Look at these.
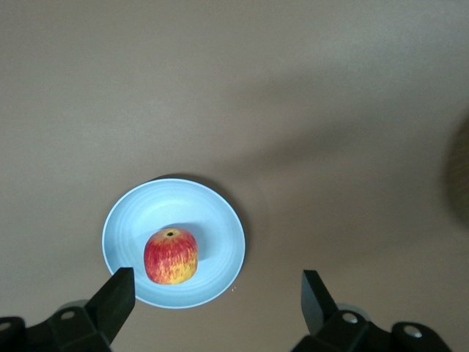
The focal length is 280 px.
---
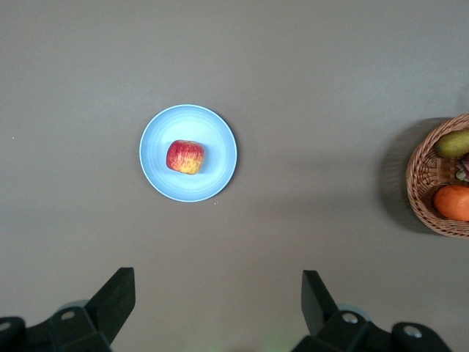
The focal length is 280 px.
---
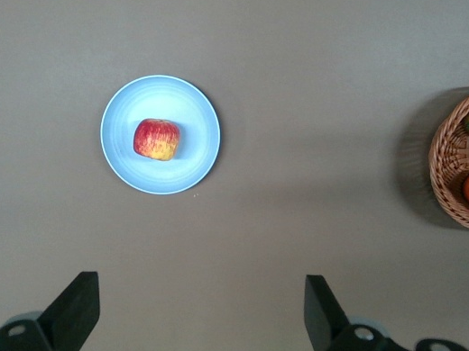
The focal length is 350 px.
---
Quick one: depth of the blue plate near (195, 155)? 59.6 centimeters.
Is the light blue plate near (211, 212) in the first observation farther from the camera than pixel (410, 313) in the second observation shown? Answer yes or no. No.
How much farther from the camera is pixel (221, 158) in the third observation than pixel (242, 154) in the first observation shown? 21.2 centimeters.
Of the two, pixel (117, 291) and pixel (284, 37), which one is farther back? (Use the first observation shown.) Pixel (284, 37).
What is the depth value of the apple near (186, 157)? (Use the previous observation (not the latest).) 52.9 centimeters.
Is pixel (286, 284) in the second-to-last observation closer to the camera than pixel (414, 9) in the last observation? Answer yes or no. No.
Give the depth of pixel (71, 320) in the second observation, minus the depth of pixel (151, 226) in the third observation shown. -53.0 centimeters.
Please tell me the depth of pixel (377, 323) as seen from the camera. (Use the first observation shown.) 46.8 centimeters.
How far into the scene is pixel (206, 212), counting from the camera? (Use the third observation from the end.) 40.8 centimeters.
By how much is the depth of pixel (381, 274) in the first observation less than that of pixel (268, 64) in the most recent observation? 12.8 centimeters.
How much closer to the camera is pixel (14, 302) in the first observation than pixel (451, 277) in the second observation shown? 20.3 centimeters.
